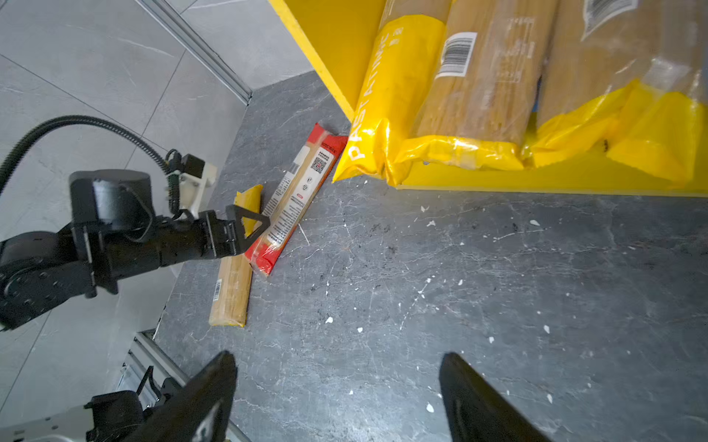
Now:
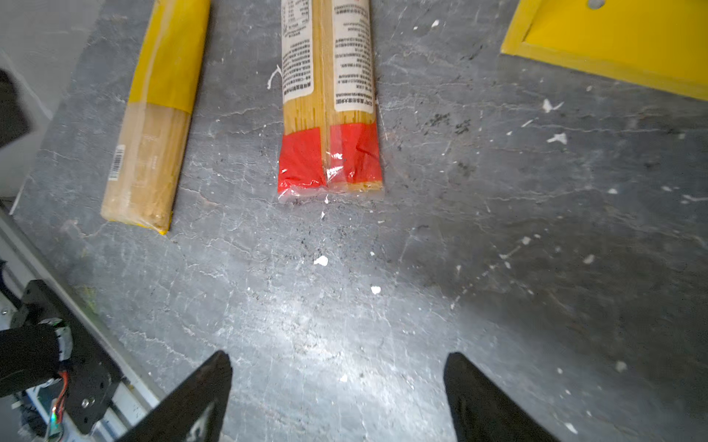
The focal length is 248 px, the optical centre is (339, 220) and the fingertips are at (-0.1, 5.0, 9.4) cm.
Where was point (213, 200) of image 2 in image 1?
[268, 299]
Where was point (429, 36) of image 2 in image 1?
[363, 188]
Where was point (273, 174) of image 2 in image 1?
[299, 276]
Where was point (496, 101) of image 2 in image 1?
[399, 212]
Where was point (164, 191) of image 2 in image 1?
[242, 300]
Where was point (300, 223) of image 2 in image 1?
[315, 301]
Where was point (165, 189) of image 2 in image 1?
[243, 299]
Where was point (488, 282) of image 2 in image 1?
[415, 309]
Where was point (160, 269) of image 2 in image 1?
[241, 350]
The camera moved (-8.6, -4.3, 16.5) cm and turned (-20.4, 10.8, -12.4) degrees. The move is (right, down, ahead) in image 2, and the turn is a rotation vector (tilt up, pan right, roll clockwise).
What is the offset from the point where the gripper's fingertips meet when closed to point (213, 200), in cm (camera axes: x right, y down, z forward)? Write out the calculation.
Same point in image 1: (268, 299)
Lens distortion: small, but non-square pixels can throw off triangulation
Estimated depth ≈ 26.3 cm
Right of the camera = (x − centre x) × depth / focal length = (213 − 339) × 26.3 / 248 = -13.4 cm
Down from the camera = (y − centre y) × depth / focal length = (200 − 220) × 26.3 / 248 = -2.1 cm
Offset = (right, down, depth) − fingertips = (-13.4, -2.1, 26.3) − (-0.1, 5.0, 9.4) = (-13.3, -7.1, 16.9) cm
Between the fingers? no
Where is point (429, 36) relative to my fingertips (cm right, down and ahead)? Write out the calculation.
Same point in image 1: (363, 188)
Lens distortion: small
Corrected for the turn = (363, 188) rotated by (20.4, -10.8, 12.4) degrees = (333, 92)
Parallax in x = 333 − 429 = -96 px
Pixels from centre = 333 − 339 = -6 px
Depth = (focal length × move right − pixels from centre × move ahead) / parallax = (248 × (-8.6) − (-6) × 16.5) / (-96) = (-2132.8 − (-99)) / (-96) = -2033.8 / (-96) = 21.2 cm
Right of the camera ≈ 7.7 cm
Down from the camera ≈ -14.9 cm
Offset = (right, down, depth) − fingertips = (7.7, -14.9, 21.2) − (-0.1, 5.0, 9.4) = (7.8, -19.9, 11.8) cm
Between the fingers? no
